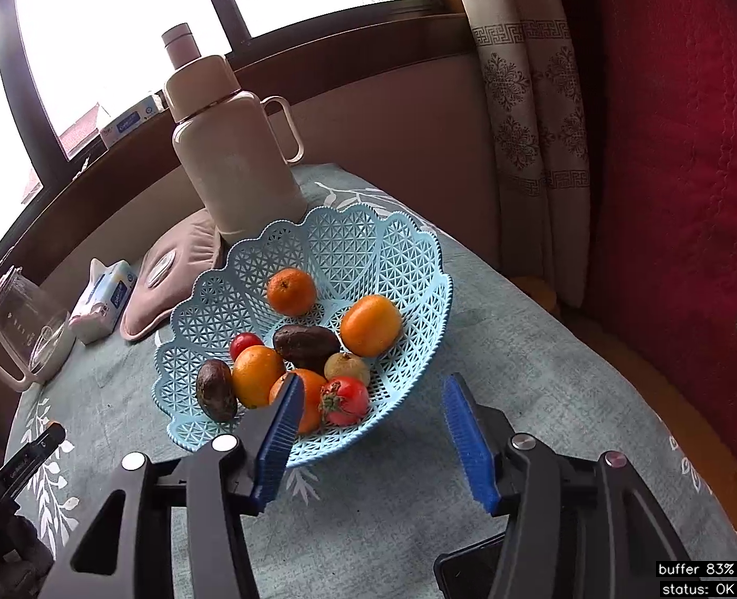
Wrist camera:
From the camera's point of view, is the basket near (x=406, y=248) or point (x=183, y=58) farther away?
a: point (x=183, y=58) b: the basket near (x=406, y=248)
a
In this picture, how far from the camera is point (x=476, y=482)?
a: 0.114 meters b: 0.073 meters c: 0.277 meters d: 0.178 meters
b
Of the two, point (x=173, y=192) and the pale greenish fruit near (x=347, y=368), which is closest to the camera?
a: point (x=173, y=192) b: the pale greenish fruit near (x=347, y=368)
b
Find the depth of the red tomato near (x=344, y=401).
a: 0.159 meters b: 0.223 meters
a
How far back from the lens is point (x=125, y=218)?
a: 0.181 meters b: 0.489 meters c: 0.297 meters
b
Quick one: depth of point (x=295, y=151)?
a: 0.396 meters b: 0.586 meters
b
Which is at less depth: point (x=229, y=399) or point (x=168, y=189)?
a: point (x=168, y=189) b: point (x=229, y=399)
b
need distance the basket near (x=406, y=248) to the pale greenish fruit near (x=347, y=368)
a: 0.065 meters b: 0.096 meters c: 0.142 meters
b
